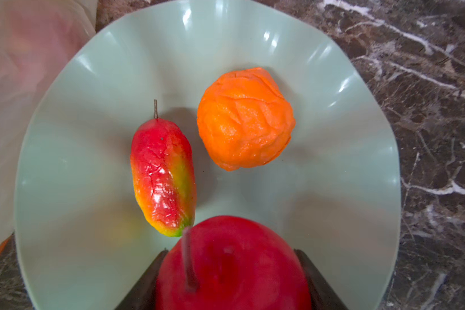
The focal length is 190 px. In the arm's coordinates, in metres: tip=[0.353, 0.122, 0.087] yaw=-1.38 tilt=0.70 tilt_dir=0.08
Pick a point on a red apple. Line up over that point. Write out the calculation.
Red apple: pixel (233, 258)
Spot straight below the gripper: (230, 258)
Offset right in the picture ≈ -0.002 m
Offset up in the picture ≈ 0.007 m
Picture right, in the arm's axes = (cos(yaw), sin(yaw)) = (cos(-1.38), sin(-1.38)) = (0.190, -0.982)
Picture up, in the arm's axes = (-sin(yaw), cos(yaw)) = (0.982, 0.190)
Move = offset right × picture right + offset up × picture up = -0.002 × (0.190, -0.982) + 0.007 × (0.982, 0.190) = (0.006, 0.003) m
Target = tip + move = (0.353, 0.122) + (0.006, 0.003) = (0.359, 0.125) m
Length of the move = √(0.006² + 0.003²) = 0.007 m
Lined up to begin with (within 0.02 m)? 0.007 < 0.02, so yes
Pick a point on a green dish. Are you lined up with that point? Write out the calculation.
Green dish: pixel (76, 151)
Spot straight below the gripper: (230, 258)
Offset right in the picture ≈ -0.095 m
Offset up in the picture ≈ 0.053 m
Picture right, in the arm's axes = (cos(yaw), sin(yaw)) = (cos(-1.38), sin(-1.38)) = (0.190, -0.982)
Picture up, in the arm's axes = (-sin(yaw), cos(yaw)) = (0.982, 0.190)
Move = offset right × picture right + offset up × picture up = -0.095 × (0.190, -0.982) + 0.053 × (0.982, 0.190) = (0.034, 0.103) m
Target = tip + move = (0.353, 0.122) + (0.034, 0.103) = (0.387, 0.225) m
Length of the move = √(0.034² + 0.103²) = 0.108 m
Lined up (within 0.02 m)? 0.108 ≥ 0.02, so no
